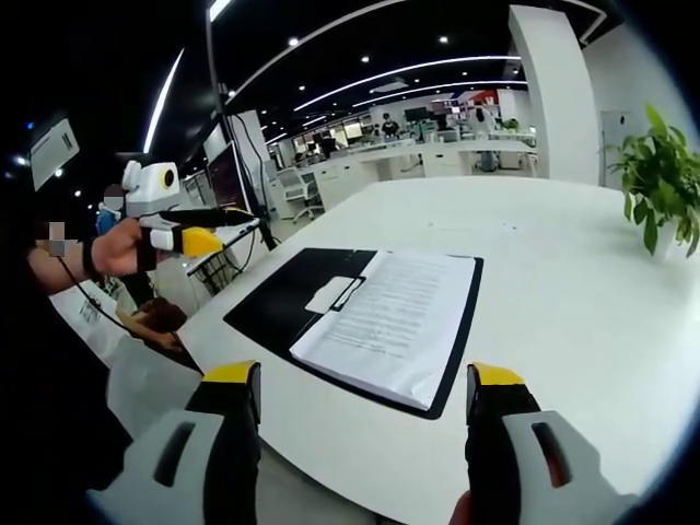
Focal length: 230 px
Estimate the distance between the camera and the spot at pixel column 388, row 175.
A) 3.3 m
B) 24.1 m
C) 12.4 m
D) 6.4 m
A
what depth is the spot at pixel column 531, row 315 at
A) 0.1 m
B) 0.3 m
B
How far is the spot at pixel column 340, row 84 from where the picture was taken?
A) 4.1 m
B) 7.3 m
A
what is distance between the spot at pixel column 322, row 153 and the spot at pixel column 483, row 370
A) 1.3 m
B) 0.6 m
C) 2.7 m
D) 5.4 m
D
